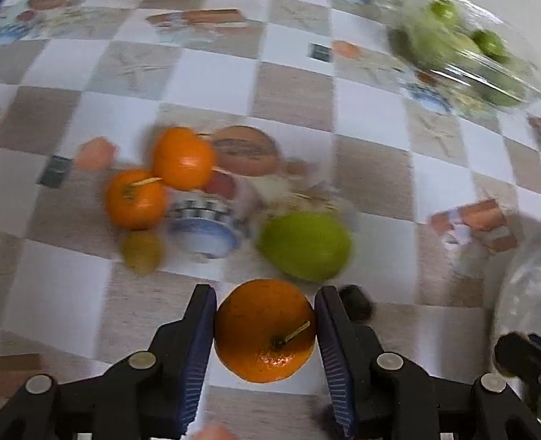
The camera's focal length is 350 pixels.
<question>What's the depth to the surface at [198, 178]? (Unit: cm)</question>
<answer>About 20.6 centimeters.</answer>
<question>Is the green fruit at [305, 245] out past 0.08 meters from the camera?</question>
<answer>Yes.</answer>
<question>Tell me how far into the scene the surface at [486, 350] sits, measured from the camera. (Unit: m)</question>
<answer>About 0.219 meters.</answer>
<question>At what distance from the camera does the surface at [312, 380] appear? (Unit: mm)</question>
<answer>About 193 millimeters.</answer>
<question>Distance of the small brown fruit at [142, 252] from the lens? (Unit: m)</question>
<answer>About 0.185 meters.</answer>
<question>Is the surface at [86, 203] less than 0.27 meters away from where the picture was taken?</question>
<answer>Yes.</answer>
